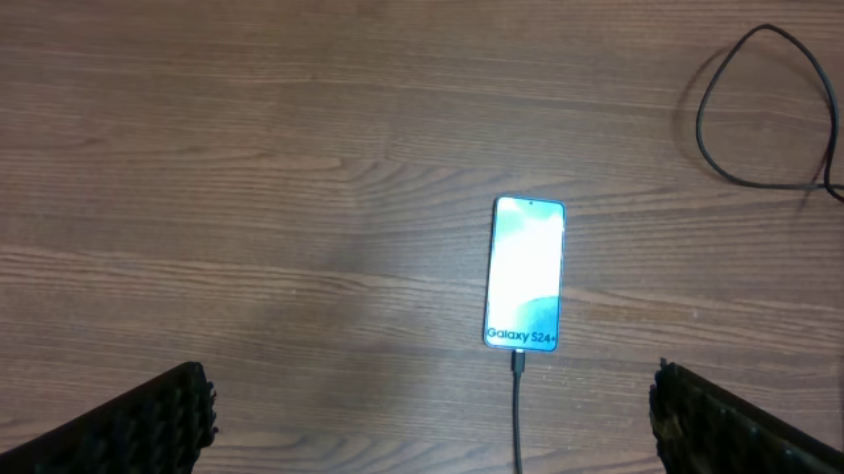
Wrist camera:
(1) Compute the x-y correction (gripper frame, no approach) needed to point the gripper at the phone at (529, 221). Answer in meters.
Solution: 0.11 m to the right / 0.11 m down
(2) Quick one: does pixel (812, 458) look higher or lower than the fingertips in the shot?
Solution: lower
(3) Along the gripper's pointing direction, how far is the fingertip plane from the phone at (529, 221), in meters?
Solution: 0.34 m
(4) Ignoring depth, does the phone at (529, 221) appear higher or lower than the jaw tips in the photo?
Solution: higher
